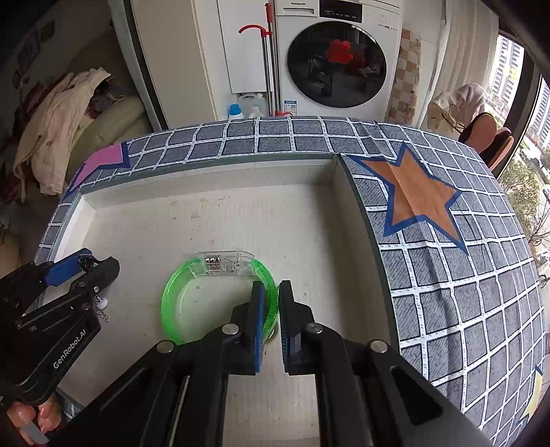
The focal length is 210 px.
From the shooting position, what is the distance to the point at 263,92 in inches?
38.47

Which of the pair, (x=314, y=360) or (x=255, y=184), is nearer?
(x=314, y=360)

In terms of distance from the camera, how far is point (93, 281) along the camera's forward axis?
0.119 metres

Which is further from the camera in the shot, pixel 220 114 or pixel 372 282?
pixel 220 114

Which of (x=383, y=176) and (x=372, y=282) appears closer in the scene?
(x=372, y=282)

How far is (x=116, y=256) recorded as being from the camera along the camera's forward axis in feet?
0.531

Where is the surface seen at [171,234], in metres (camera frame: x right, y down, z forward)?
(-0.086, -0.001, 0.170)

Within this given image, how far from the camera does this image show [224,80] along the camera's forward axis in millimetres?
840

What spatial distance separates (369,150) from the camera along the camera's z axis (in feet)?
0.722

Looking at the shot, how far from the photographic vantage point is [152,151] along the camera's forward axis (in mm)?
253

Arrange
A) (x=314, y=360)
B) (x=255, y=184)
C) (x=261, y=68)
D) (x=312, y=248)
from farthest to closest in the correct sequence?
(x=261, y=68)
(x=255, y=184)
(x=312, y=248)
(x=314, y=360)

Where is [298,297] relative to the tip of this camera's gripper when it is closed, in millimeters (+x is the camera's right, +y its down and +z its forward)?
(19, 6, 8)

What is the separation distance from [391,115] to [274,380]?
4.458 feet

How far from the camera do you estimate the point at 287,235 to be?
164 mm

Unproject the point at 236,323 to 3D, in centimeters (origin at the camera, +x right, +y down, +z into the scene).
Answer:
(-1.3, 3.6, 7.9)

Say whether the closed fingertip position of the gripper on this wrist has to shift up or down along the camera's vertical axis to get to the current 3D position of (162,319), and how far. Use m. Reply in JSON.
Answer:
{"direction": "down", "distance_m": 0.018}

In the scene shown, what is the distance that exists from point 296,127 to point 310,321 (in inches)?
9.50

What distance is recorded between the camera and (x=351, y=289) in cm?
13.6

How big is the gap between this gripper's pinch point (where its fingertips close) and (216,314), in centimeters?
4.1

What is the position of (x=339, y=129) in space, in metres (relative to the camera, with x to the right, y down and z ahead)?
(0.092, -0.139, 0.244)

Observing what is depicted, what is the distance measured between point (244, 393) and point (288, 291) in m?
0.075

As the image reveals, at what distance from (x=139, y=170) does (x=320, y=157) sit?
229 millimetres

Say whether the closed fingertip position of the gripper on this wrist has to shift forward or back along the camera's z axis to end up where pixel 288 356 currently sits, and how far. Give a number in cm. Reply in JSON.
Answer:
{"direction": "back", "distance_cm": 6.4}

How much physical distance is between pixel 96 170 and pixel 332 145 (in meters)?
0.373

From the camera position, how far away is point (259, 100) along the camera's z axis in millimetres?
1001

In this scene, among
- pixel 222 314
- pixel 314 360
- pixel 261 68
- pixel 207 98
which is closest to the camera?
pixel 314 360

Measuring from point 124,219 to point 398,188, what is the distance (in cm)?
28.7
